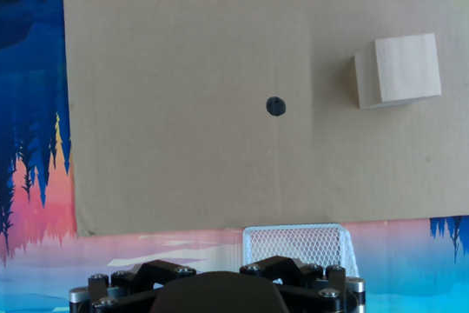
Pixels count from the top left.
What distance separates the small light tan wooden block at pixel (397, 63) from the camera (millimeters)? 382
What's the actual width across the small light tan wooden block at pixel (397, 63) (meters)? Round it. 0.08
